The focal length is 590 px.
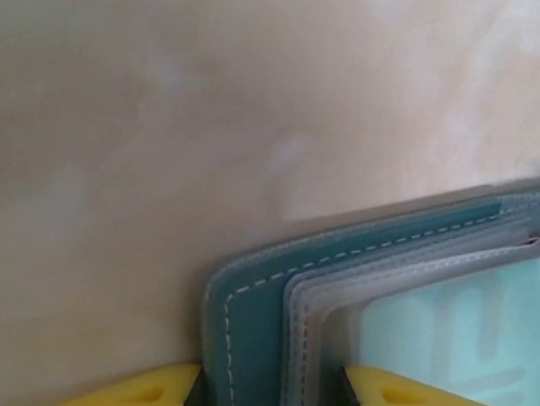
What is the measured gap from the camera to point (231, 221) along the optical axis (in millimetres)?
84

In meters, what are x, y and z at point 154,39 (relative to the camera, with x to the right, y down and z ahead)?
(-0.014, -0.019, 0.069)

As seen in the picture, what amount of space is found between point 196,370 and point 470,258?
0.156 ft

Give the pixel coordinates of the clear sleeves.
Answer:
(316,324)

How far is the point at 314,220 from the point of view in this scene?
0.09m

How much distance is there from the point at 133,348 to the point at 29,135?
3.5 centimetres

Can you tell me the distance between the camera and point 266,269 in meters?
0.08

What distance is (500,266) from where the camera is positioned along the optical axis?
9.9cm

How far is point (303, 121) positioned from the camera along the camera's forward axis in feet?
0.27

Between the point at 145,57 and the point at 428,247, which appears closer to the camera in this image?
the point at 145,57

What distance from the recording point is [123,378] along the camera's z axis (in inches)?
3.39

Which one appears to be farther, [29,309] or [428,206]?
[428,206]

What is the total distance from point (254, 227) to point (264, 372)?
22mm

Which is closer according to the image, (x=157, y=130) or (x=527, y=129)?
(x=157, y=130)

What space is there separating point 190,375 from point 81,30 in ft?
0.16

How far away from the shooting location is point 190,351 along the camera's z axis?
0.09m

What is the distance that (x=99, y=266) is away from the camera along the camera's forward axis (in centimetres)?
7.7

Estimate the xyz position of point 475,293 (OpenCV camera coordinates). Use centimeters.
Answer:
(3.4, 1.5, 9.8)
